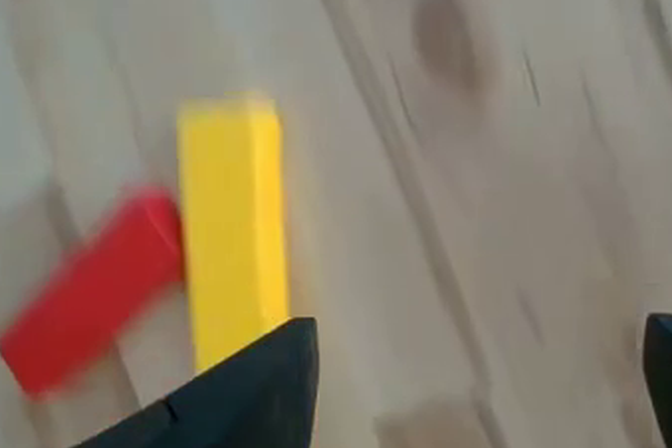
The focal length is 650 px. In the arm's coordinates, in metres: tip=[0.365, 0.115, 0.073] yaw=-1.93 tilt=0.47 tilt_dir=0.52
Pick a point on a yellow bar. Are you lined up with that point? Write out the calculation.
Yellow bar: at (232, 221)
Spot straight below the gripper: (564, 282)
Offset right in the picture ≈ -0.096 m
Offset up in the picture ≈ 0.015 m
Picture right, in the arm's axes = (cos(yaw), sin(yaw)) = (cos(-1.93), sin(-1.93)) = (-0.352, -0.936)
Picture up, in the arm's axes = (-sin(yaw), cos(yaw)) = (0.936, -0.352)
Move = offset right × picture right + offset up × picture up = -0.096 × (-0.352, -0.936) + 0.015 × (0.936, -0.352) = (0.048, 0.085) m
Goal = tip + move = (0.365, 0.115) + (0.048, 0.085) = (0.413, 0.200) m
Distance to move = √(0.048² + 0.085²) = 0.098 m
Lined up (within 0.02 m)? 0.098 ≥ 0.02, so no
